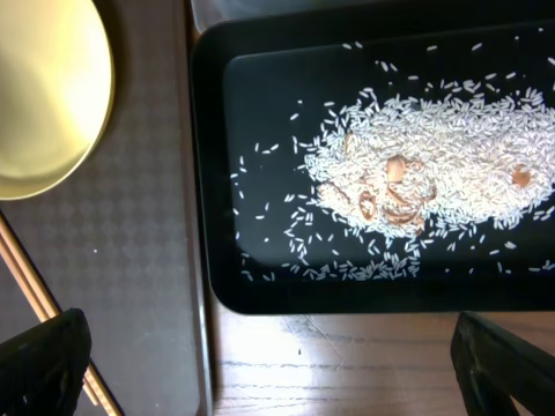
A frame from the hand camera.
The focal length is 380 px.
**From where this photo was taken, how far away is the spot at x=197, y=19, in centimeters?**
Around 25.9 cm

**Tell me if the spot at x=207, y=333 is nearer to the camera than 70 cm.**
Yes

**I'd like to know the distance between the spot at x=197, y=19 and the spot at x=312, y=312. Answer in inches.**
Around 8.5 in

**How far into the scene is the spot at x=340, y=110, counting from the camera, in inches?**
Around 10.3 in

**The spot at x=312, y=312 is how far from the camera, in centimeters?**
Around 24.7 cm

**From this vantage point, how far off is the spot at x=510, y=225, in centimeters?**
Around 25.9 cm

